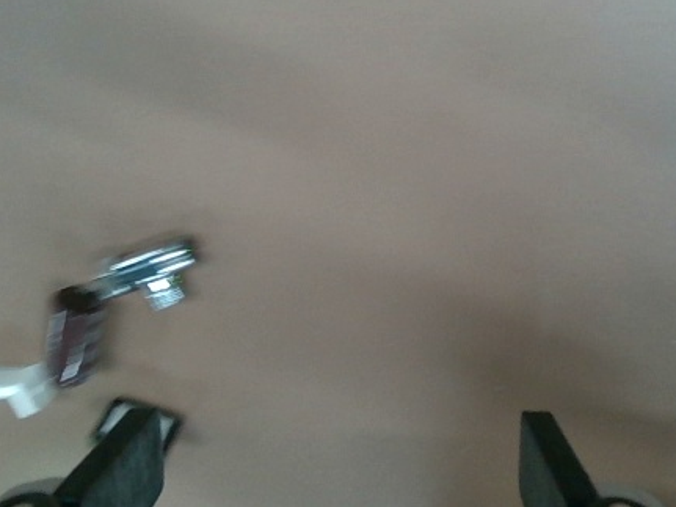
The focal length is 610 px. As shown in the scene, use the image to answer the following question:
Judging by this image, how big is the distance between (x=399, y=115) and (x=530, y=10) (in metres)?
0.085

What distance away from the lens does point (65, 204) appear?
37.6 cm

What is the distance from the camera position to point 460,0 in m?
0.291

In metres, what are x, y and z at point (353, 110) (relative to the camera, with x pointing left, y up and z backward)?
(-0.009, 0.077, -0.324)

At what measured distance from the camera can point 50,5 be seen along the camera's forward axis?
32.0 cm

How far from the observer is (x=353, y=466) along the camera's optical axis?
44.7 cm

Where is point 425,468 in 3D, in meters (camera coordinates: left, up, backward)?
(-0.063, -0.152, -0.439)

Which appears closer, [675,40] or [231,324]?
[675,40]

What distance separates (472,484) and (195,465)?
0.667 feet

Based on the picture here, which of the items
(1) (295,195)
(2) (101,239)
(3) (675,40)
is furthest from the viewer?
(2) (101,239)

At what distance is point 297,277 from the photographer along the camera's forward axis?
1.240 ft

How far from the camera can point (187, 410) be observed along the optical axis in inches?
17.39

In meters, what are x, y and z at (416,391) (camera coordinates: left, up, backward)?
(-0.053, -0.091, -0.408)

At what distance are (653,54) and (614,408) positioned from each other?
0.750 feet

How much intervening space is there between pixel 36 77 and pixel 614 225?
13.12 inches

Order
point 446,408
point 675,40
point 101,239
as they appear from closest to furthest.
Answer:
1. point 675,40
2. point 101,239
3. point 446,408

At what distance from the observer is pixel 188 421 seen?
44.6 centimetres

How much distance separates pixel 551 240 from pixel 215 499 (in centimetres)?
32.0

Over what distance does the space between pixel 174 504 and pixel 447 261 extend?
0.976 feet

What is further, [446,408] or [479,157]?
[446,408]

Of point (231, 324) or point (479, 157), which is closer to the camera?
point (479, 157)

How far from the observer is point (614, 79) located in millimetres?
298

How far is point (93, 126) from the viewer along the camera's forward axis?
0.349 metres
